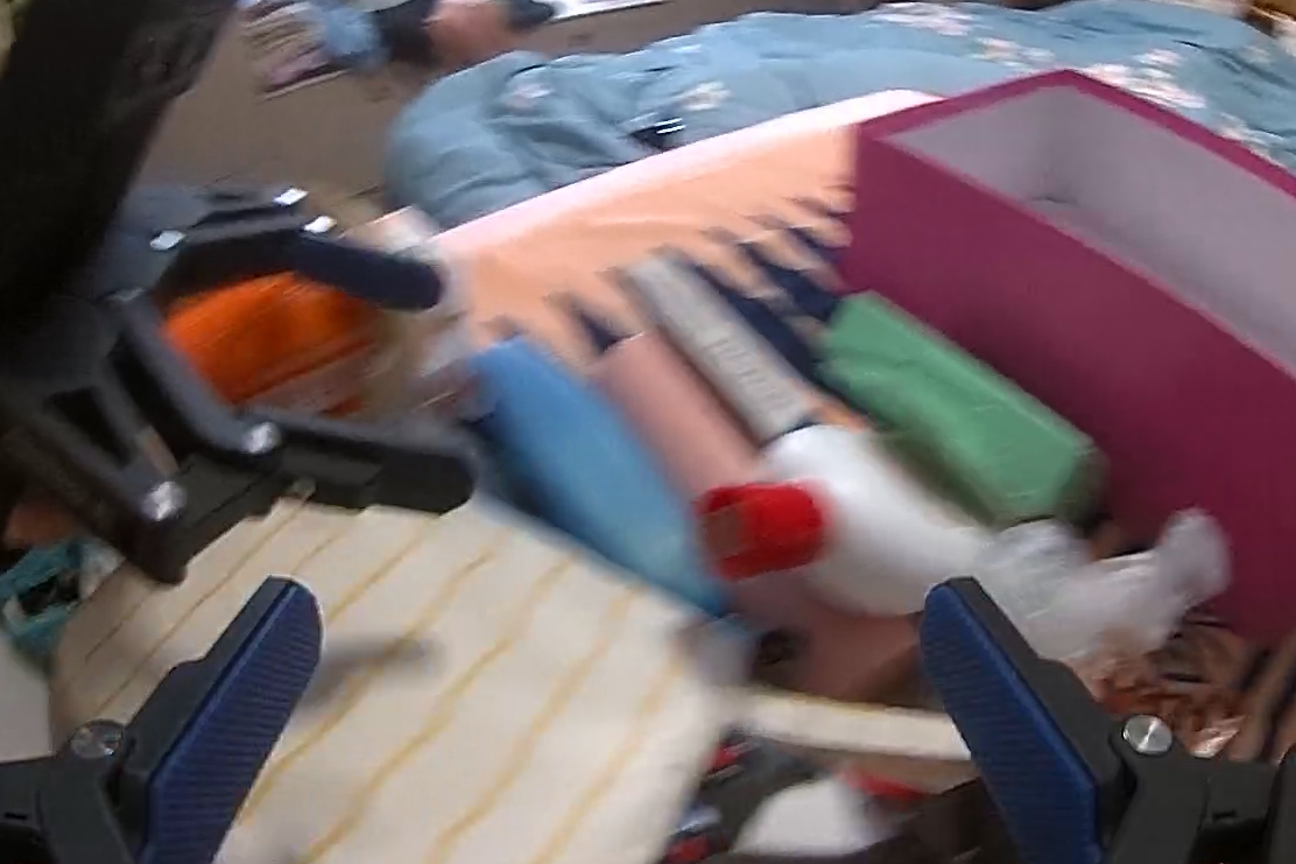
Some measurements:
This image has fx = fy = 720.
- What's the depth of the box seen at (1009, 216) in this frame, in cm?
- 24.9 centimeters.
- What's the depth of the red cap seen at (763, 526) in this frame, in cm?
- 16.2 centimeters.
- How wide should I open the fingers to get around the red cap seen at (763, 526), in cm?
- 2.1 centimeters.
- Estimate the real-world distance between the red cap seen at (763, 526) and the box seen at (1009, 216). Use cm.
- 18.0 centimeters.
